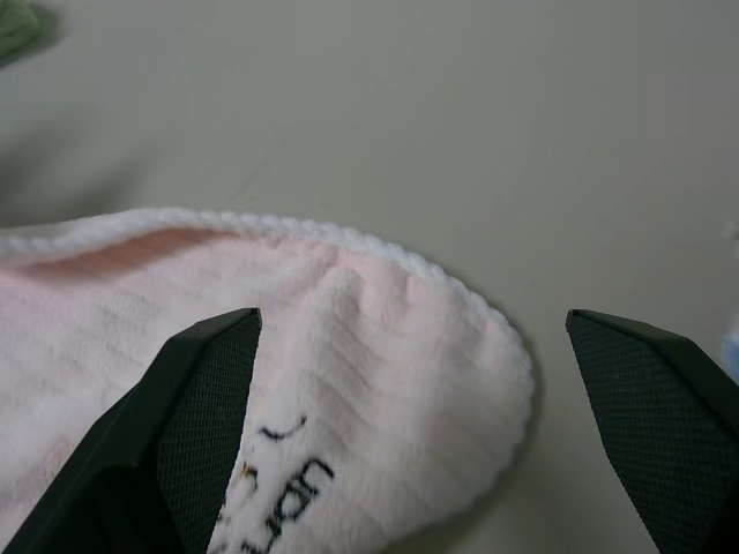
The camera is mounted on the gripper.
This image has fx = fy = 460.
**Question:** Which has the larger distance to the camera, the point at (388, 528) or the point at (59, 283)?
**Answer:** the point at (59, 283)

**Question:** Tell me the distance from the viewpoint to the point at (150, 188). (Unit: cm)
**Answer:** about 23.7 centimeters

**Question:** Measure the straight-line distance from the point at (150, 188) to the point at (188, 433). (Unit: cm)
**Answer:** about 20.4 centimeters

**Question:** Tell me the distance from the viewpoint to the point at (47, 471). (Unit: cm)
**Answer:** about 15.3 centimeters

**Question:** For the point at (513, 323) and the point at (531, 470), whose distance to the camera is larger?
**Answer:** the point at (513, 323)

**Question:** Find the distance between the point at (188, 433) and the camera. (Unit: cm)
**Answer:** about 6.5 centimeters

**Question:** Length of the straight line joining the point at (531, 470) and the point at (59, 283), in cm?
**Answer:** about 19.5 centimeters

